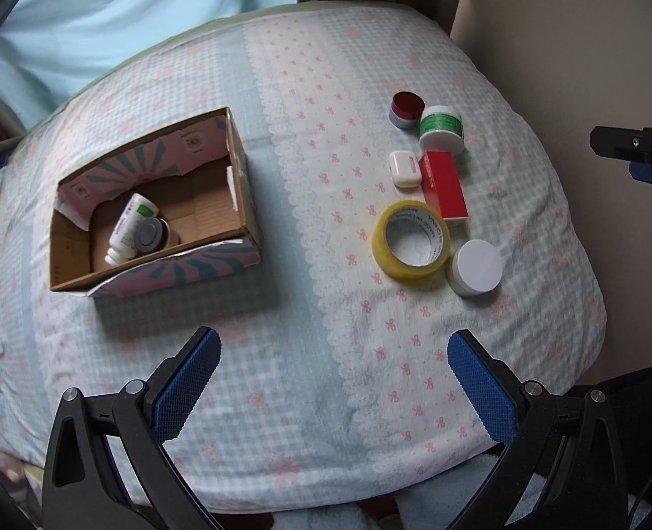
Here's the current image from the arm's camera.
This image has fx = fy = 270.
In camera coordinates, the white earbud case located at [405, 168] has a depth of 35.0 cm.
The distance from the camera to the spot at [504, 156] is 37.3 cm.
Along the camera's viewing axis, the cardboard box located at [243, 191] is 27.4 cm out.
